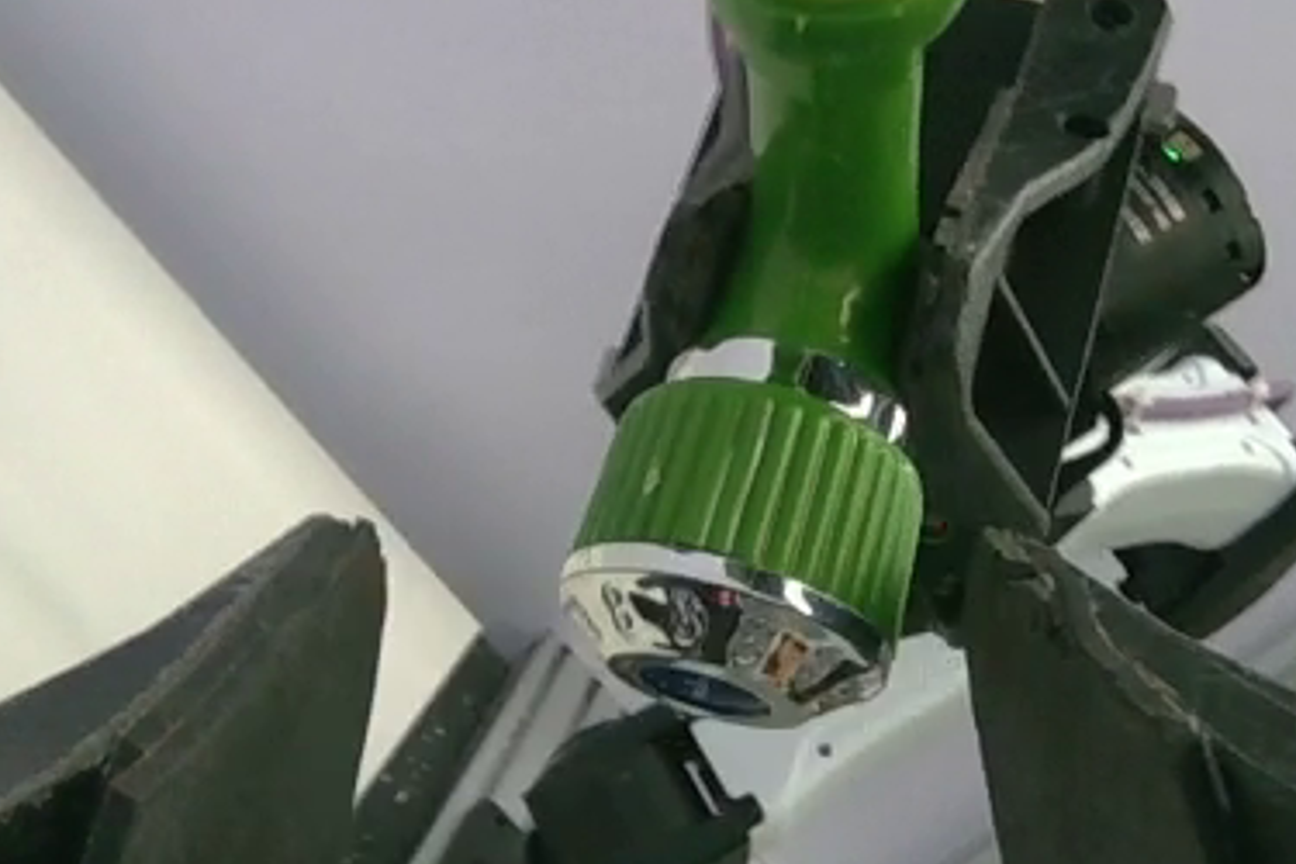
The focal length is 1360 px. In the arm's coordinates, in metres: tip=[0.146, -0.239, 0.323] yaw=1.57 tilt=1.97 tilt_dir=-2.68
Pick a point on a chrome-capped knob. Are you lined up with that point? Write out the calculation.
Chrome-capped knob: pixel (717, 609)
Where the gripper would land if lowered straight down: (671, 557)
Error right in the picture ≈ 0.003 m
Error up in the picture ≈ -0.014 m
Picture right, in the arm's axes = (cos(yaw), sin(yaw)) = (cos(1.57), sin(1.57)) = (0.001, 1.000)
Picture up, in the arm's axes = (-sin(yaw), cos(yaw)) = (-1.000, 0.001)
Move = error right · picture right + error up · picture up = 0.003 · (0.001, 1.000) + (-0.014) · (-1.000, 0.001) = (0.014, 0.003) m
New position = tip + move = (0.146, -0.239) + (0.014, 0.003) = (0.160, -0.236) m
Distance to move = √(0.014² + 0.003²) = 0.014 m
Lined up (within 0.02 m)? 0.014 < 0.02, so yes
